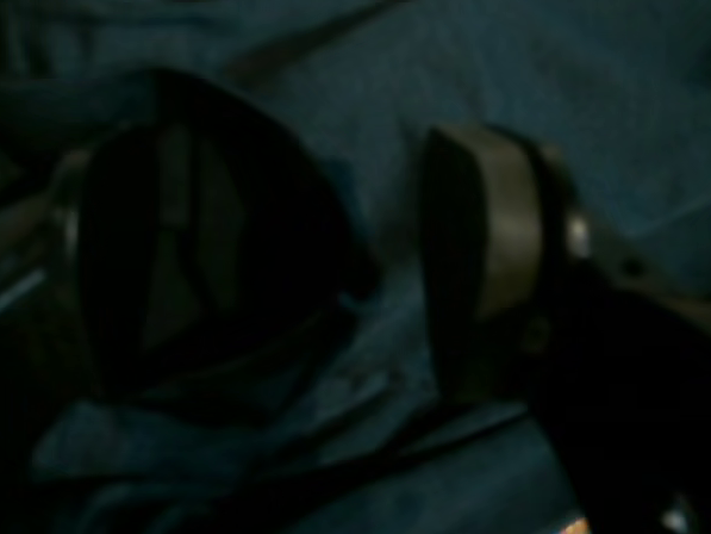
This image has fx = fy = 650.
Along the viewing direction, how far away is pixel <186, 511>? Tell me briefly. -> The image puts pixel <186, 511> at a depth of 13.4 cm.
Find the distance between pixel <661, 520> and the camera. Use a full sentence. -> In this image, the depth of pixel <661, 520> is roughly 7.9 cm.
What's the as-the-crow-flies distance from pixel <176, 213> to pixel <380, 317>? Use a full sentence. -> The real-world distance between pixel <176, 213> and pixel <380, 317> is approximately 4.7 cm.
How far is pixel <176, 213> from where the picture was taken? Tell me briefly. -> The z-distance from the camera to pixel <176, 213> is 11.3 cm.
